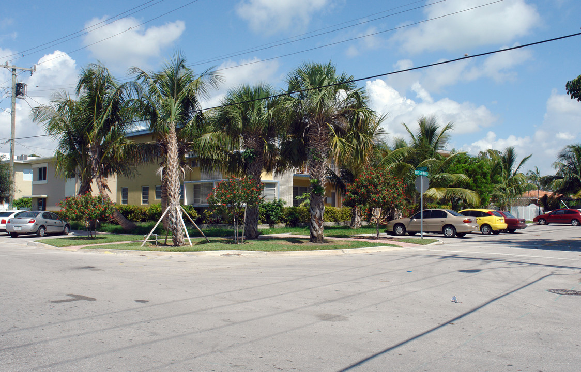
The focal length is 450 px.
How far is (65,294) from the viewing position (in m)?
8.41

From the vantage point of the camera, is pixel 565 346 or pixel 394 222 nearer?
pixel 565 346

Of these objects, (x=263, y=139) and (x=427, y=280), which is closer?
(x=427, y=280)

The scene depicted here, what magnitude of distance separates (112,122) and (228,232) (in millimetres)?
8541

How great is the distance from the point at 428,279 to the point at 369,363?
591cm

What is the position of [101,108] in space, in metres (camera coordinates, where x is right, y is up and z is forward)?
(-9.90, 4.08, 23.44)

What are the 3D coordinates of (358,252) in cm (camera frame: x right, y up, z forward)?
(254, -246, 1659)

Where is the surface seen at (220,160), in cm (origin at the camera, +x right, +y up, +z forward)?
(-330, 119, 2125)

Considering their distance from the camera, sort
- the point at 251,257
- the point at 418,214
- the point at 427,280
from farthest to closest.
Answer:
the point at 418,214 → the point at 251,257 → the point at 427,280

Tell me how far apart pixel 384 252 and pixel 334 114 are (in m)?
5.76

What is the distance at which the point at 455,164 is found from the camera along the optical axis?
3394 cm

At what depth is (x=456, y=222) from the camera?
23.3 m

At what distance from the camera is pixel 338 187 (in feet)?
92.9

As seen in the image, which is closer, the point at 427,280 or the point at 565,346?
the point at 565,346

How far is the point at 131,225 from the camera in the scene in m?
27.0

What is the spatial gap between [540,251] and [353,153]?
779cm

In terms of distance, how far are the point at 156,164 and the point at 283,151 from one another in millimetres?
17056

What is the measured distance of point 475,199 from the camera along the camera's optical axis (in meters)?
30.8

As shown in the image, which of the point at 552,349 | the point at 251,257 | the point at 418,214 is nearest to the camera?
the point at 552,349

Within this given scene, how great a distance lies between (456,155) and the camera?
32.0 meters

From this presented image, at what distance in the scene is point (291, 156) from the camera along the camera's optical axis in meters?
18.9

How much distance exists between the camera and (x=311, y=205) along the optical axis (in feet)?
61.0

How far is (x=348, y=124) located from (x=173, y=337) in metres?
13.9
